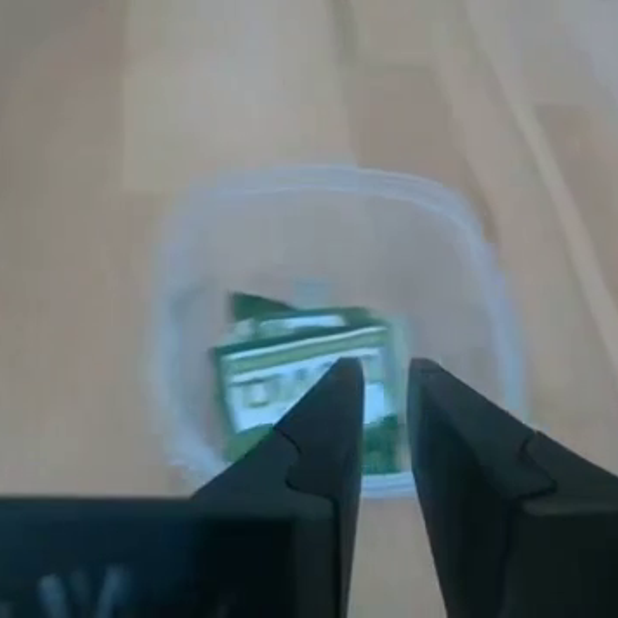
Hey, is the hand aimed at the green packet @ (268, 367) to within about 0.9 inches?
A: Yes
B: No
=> B
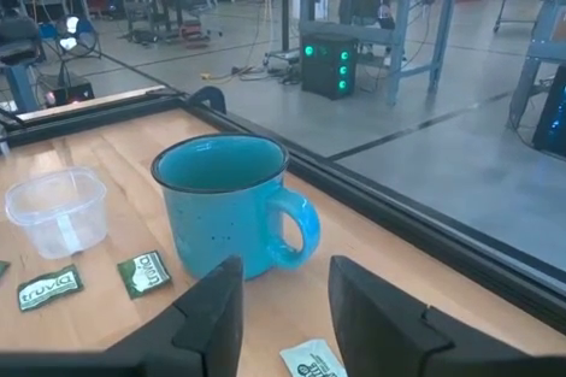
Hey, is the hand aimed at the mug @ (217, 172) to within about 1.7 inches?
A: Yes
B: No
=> B
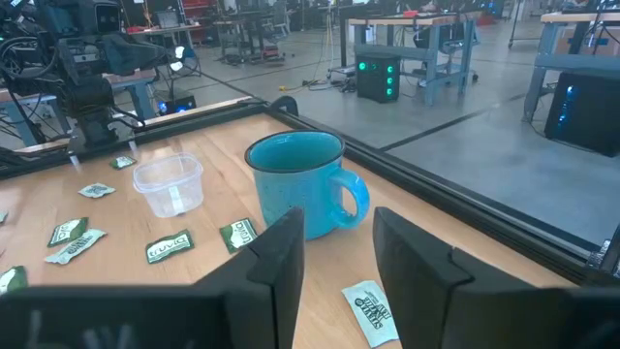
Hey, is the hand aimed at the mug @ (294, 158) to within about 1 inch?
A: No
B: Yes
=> A
